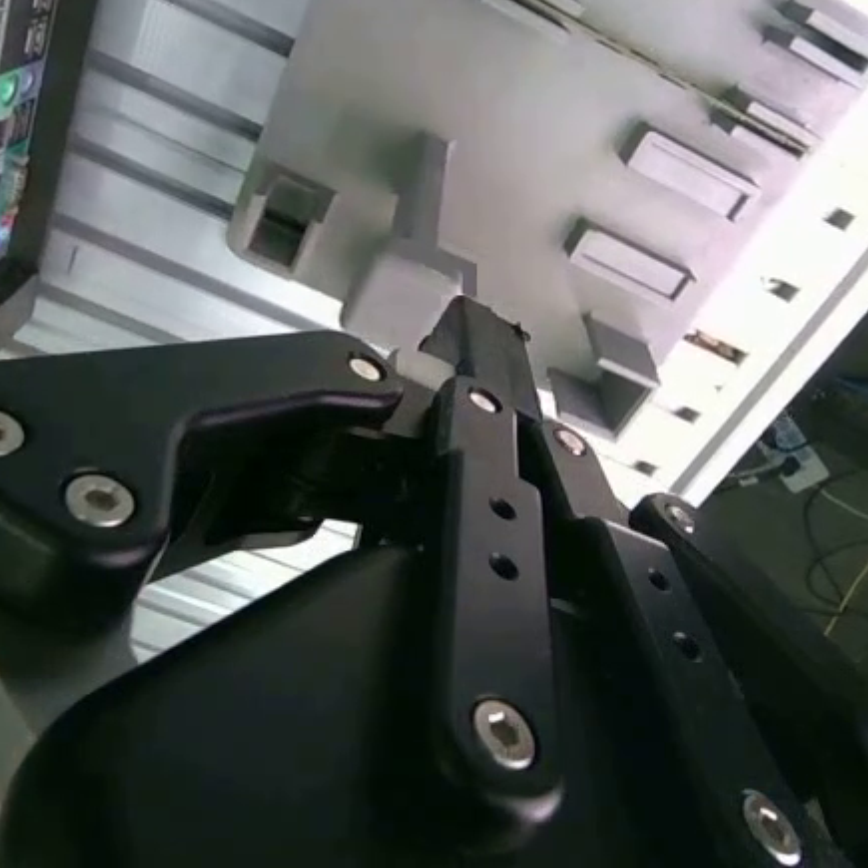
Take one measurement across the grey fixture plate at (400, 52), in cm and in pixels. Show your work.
Real size ≈ 21.5 cm
Edges: (303, 31), (777, 198)
Size in the image = √((777 - 303)² + (198 - 31)²) = 503 px
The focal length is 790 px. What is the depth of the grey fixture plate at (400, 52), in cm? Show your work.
Depth = focal length · real size / size in the image = 790 · 21.5 / 503 = 33.8 cm
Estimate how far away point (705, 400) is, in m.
0.411
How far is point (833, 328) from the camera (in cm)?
38.6
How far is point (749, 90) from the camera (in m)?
0.321
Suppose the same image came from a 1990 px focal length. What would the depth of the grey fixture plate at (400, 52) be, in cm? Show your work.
Depth = focal length · real size / size in the image = 1990 · 21.5 / 503 = 85.1 cm
